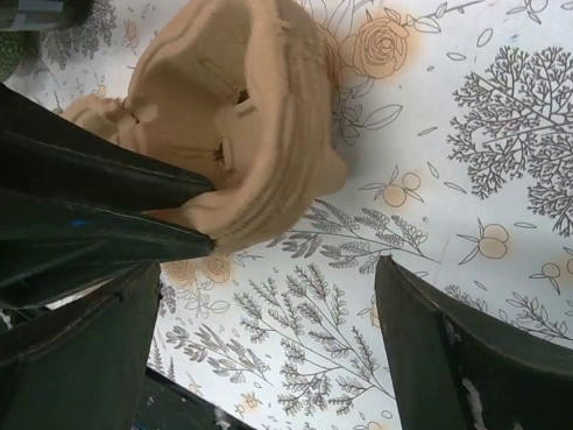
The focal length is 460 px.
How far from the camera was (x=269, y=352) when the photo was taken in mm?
290

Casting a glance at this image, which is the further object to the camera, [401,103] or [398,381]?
[401,103]

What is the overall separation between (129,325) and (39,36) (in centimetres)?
38.5

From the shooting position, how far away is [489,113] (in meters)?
0.18

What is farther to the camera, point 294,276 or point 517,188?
point 294,276

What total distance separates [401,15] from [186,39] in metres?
0.09

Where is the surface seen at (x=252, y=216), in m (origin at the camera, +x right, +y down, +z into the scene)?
(-0.012, 0.000, 0.159)

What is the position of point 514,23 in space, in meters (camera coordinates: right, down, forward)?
(0.084, -0.071, 0.170)

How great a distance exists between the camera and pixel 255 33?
6.38 inches

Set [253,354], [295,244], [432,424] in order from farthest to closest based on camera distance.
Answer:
[253,354]
[295,244]
[432,424]

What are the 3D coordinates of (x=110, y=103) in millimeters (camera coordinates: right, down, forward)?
(-90, -57, 230)

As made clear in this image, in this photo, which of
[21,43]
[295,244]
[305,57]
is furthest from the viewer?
[21,43]

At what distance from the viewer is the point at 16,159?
0.14 meters

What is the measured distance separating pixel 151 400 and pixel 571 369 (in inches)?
15.80

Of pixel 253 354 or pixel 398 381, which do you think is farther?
pixel 253 354

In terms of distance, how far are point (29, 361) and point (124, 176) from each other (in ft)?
0.33

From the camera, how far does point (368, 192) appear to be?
8.77 inches

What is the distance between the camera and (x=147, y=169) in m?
0.16

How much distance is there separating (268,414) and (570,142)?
23.8cm

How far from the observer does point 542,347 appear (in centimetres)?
7.9

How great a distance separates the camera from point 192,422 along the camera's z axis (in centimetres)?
36.8

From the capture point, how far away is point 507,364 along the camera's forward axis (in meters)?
0.07

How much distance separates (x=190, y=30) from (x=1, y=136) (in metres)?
0.09
